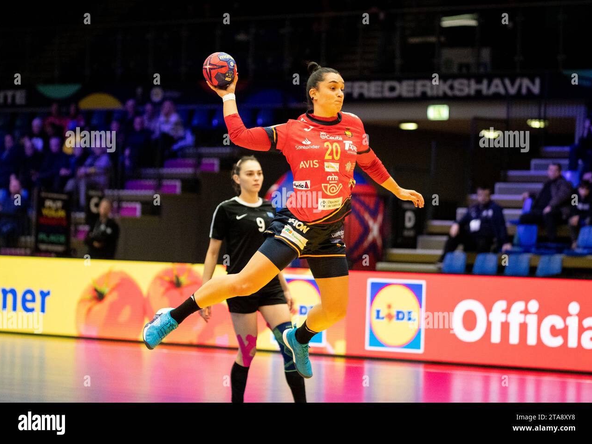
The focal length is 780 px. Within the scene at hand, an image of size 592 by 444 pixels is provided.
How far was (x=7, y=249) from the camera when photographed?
14.7 m

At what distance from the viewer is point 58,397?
660 centimetres

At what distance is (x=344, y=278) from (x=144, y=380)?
11.3 ft

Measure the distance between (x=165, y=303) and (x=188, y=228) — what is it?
17.2 ft

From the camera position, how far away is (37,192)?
43.4ft

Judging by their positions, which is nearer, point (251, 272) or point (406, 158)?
point (251, 272)

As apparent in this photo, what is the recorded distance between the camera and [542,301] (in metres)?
9.22

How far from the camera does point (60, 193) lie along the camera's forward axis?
1317cm

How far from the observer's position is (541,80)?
545 inches

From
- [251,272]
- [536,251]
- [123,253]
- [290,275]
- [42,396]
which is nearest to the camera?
[251,272]

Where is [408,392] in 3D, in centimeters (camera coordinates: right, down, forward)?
(109, 165, 758)

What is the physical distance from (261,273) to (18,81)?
15.2 m

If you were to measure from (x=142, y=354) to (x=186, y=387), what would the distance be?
243 centimetres

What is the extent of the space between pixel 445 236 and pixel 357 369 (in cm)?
580

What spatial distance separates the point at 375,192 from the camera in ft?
50.5

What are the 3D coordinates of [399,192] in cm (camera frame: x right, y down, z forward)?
(72, -21, 547)

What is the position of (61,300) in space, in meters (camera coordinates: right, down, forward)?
(-3.31, 1.10, 11.04)

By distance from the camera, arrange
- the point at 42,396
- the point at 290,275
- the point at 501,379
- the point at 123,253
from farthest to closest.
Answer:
the point at 123,253 → the point at 290,275 → the point at 501,379 → the point at 42,396

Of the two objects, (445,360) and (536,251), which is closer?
(445,360)

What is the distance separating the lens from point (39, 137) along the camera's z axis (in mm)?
16786

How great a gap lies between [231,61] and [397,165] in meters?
12.9

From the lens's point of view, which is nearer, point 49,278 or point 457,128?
point 49,278

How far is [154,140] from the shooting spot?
16378 mm
